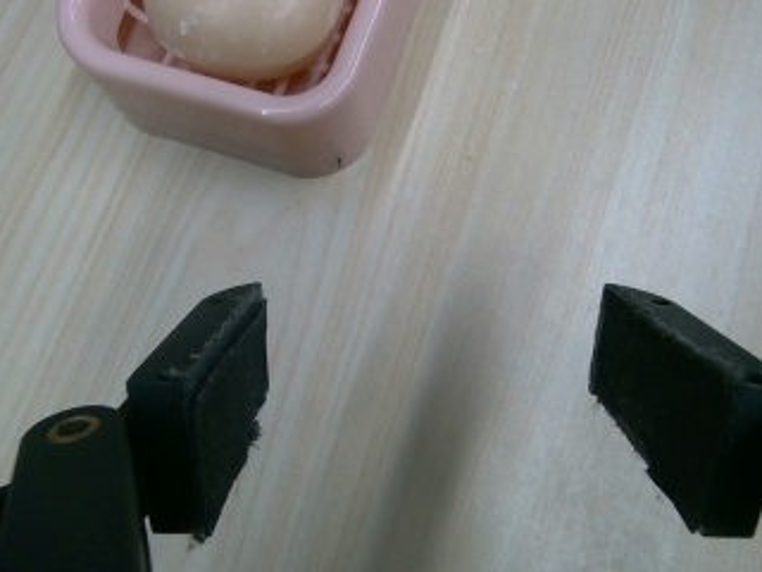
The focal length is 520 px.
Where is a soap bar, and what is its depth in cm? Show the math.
Location: (246, 41)
Edges: (158, 40), (329, 40)
Size in the image = 329 − 158 = 171 px
Physical size ≈ 4.5 cm
Distance from the camera = focal length × physical size / size in the image = 520 × 4.5 / 171 = 13.7 cm
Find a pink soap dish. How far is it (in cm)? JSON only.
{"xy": [291, 125], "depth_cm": 13.0}
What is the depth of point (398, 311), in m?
0.151
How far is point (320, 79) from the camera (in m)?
0.139
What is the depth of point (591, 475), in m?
0.142
